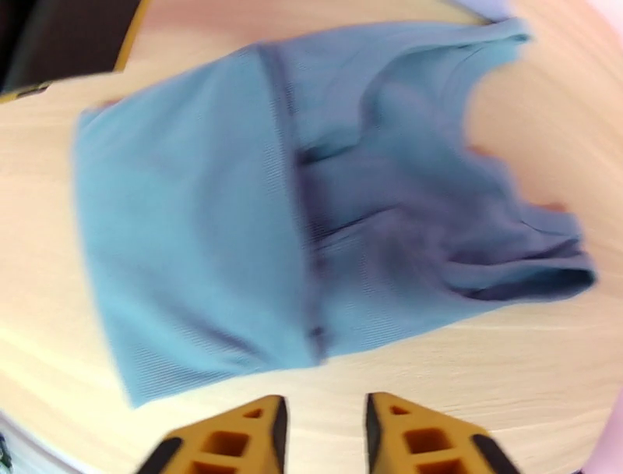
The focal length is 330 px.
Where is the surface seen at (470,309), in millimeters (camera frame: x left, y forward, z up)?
(-94, 191, -41)

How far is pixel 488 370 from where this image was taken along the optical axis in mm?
211

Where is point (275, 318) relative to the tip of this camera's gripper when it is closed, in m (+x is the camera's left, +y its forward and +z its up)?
(0.029, 0.092, 0.008)

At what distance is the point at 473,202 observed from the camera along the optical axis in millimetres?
192

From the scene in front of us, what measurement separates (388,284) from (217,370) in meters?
0.11

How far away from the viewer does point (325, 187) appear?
18.6 centimetres

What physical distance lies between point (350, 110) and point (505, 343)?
0.20 meters

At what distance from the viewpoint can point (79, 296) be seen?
170 millimetres

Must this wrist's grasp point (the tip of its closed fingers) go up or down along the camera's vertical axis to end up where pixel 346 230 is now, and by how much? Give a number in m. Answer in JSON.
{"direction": "up", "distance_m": 0.057}

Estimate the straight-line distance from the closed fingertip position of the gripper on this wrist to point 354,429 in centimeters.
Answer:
13.3

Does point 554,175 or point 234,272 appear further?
point 554,175

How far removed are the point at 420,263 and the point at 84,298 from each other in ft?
0.72

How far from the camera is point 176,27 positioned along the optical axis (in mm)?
175

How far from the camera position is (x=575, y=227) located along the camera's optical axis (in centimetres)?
20.3

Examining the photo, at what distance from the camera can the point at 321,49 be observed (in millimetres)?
184

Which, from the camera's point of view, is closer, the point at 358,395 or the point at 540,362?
the point at 358,395

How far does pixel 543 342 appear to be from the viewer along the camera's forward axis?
219mm

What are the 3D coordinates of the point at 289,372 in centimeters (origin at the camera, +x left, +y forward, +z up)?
(2.0, 19.0, -7.7)

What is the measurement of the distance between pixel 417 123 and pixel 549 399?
0.27 m

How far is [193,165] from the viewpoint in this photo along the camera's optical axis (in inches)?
6.83

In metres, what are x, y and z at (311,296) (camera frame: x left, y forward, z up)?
(0.006, 0.183, -0.028)

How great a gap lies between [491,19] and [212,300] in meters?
0.31

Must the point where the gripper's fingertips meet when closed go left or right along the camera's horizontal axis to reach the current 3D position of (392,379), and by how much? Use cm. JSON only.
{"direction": "right", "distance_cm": 4.4}

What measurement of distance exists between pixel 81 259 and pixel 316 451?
0.20 meters

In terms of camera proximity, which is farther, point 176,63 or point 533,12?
point 533,12
